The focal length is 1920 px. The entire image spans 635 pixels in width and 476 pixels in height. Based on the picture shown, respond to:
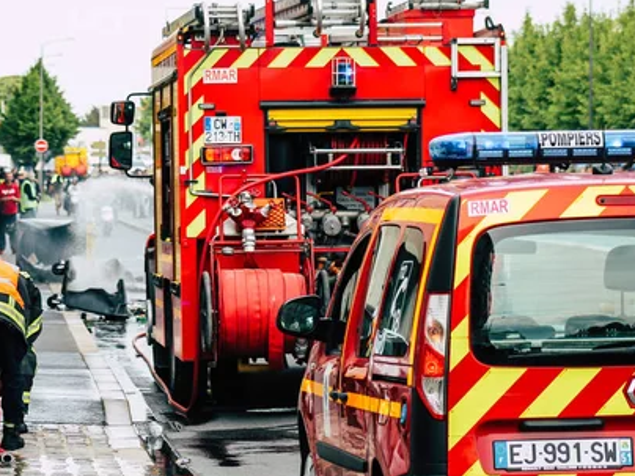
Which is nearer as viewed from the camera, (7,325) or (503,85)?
(7,325)

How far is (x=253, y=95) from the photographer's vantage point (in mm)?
14116

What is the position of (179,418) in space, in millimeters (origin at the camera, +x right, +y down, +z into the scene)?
(-1027, 1350, 14300)

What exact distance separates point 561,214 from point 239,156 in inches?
312

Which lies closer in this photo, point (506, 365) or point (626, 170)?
point (506, 365)

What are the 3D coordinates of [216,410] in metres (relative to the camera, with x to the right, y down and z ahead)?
(-0.78, 1.32, 14.66)

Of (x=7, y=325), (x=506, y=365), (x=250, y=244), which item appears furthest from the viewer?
(x=250, y=244)

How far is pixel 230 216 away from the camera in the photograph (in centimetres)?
1370

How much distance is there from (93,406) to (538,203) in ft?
28.9

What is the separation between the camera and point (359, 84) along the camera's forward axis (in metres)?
14.3

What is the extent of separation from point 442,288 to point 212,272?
7507 mm

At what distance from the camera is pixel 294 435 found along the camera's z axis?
42.7 feet

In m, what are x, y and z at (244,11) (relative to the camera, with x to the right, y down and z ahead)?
(-0.53, -1.65, 13.97)

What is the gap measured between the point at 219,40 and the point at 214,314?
2074mm

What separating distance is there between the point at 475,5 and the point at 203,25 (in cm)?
250

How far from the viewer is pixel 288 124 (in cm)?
1422

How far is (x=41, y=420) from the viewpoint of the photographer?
1369cm

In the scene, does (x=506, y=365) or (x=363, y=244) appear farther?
(x=363, y=244)

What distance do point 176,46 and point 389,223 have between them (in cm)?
699

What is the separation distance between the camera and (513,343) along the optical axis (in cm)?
620

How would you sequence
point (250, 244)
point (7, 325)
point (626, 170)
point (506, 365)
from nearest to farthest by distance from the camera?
point (506, 365), point (626, 170), point (7, 325), point (250, 244)

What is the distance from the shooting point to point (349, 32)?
49.3 ft

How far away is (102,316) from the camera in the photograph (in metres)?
23.7
